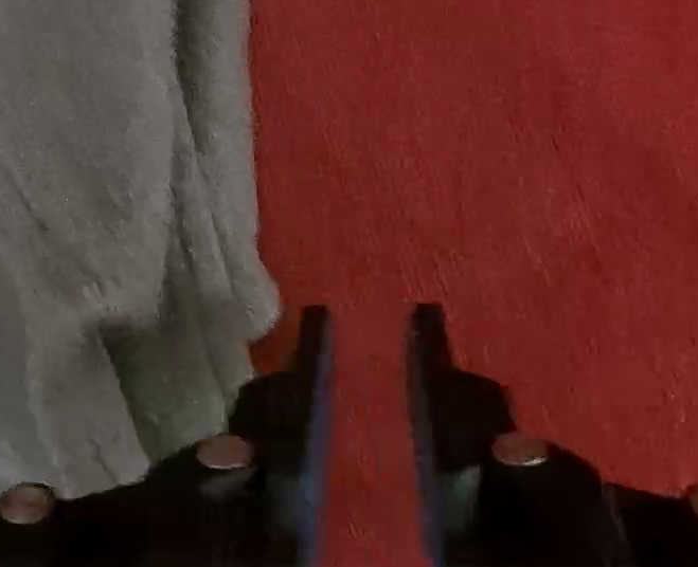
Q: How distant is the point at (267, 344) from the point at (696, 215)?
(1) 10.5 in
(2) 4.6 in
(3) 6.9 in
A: 2
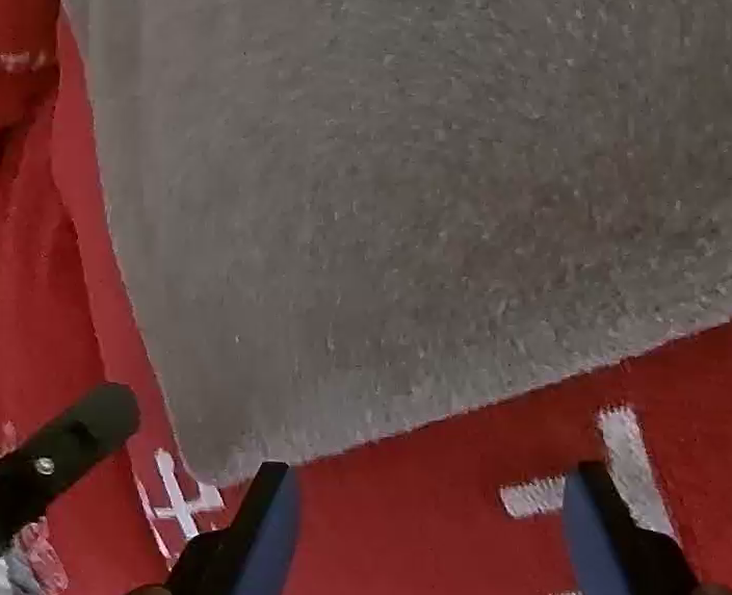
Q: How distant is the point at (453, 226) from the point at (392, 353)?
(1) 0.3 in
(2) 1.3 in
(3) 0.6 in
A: 2
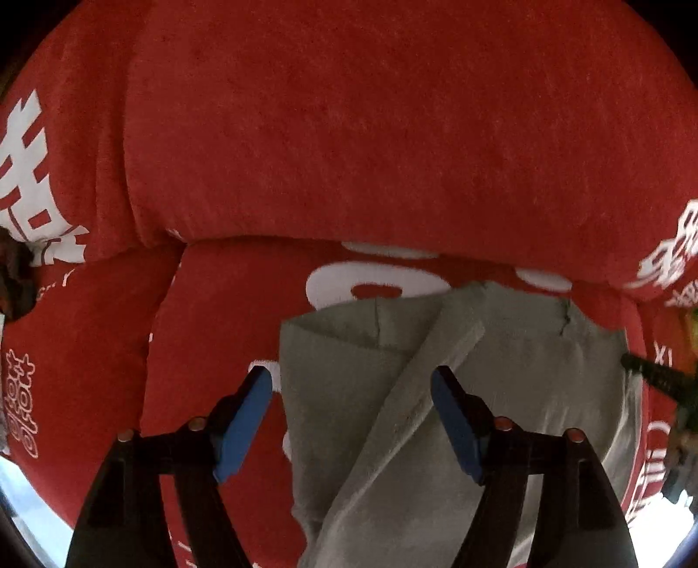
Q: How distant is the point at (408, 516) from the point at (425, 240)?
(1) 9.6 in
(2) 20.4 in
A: 1
